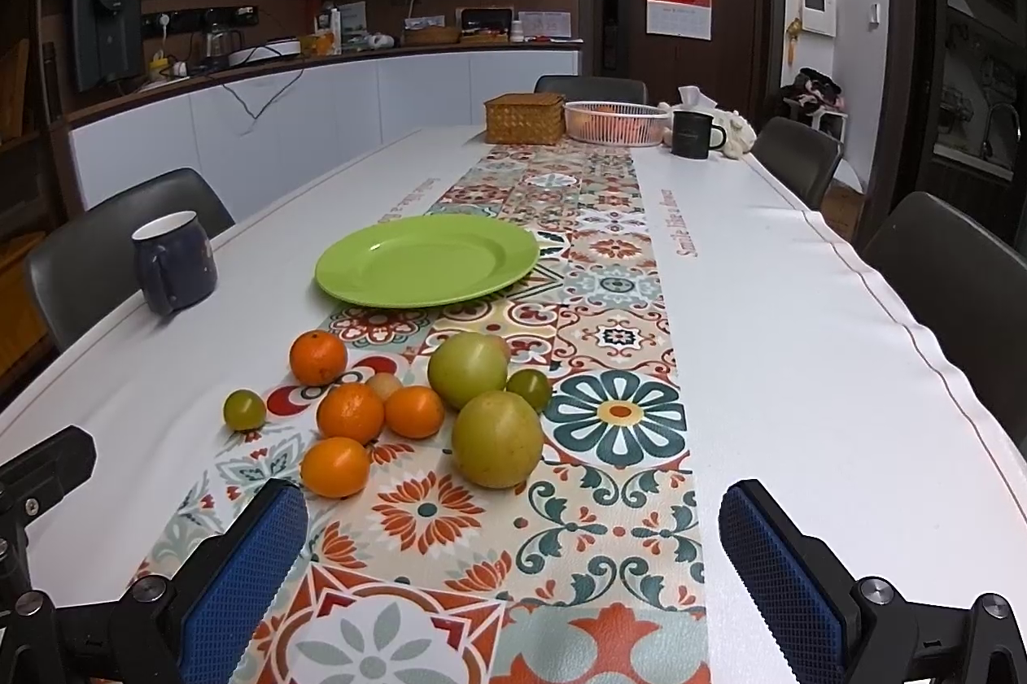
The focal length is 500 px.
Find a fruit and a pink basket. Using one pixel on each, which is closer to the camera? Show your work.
Fruit: at (495, 432), depth ≈ 24.4 cm
Pink basket: at (589, 119), depth ≈ 103.3 cm
Comparison: 24.4 < 103.3
Answer: fruit
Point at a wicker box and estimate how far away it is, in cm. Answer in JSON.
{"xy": [517, 116], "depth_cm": 101.8}
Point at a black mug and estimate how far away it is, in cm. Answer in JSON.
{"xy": [173, 252], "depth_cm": 40.8}
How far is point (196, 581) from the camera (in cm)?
6.6
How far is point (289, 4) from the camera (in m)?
1.789
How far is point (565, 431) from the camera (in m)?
0.299
